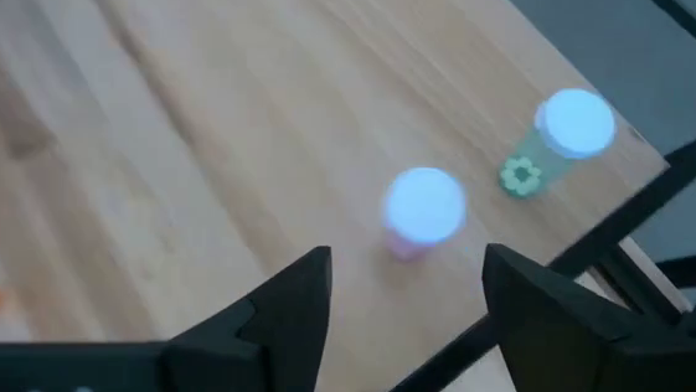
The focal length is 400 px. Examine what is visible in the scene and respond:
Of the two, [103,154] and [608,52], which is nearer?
[103,154]

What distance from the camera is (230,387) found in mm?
50

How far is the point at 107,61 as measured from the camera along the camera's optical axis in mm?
403

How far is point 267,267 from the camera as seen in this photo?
1.112 ft

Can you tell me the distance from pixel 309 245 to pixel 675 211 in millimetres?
1445

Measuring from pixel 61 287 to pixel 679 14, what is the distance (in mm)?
1977

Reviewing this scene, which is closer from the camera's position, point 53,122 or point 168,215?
point 168,215

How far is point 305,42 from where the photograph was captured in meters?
0.23

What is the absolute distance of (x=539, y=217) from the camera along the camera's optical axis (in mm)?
195

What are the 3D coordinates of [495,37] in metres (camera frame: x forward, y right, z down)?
(0.228, 0.086, -0.092)

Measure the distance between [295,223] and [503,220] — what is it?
102 mm

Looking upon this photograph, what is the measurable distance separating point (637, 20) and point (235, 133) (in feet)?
5.76

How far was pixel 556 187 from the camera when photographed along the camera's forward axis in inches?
7.84

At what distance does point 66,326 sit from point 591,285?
42.8cm

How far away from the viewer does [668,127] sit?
4.179 feet

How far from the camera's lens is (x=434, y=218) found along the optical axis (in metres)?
0.13

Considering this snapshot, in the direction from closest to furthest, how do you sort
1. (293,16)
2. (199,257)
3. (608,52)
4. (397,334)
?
1. (397,334)
2. (293,16)
3. (199,257)
4. (608,52)

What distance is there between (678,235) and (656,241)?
0.242 feet

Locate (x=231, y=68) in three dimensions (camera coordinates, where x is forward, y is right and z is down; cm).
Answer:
(22.5, -6.4, -7.0)

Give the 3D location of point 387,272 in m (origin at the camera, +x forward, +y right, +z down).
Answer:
(0.190, 0.019, 0.036)

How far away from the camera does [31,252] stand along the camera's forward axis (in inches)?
13.69

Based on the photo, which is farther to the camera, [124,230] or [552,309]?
[124,230]

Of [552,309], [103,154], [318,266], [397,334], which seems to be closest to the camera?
[552,309]
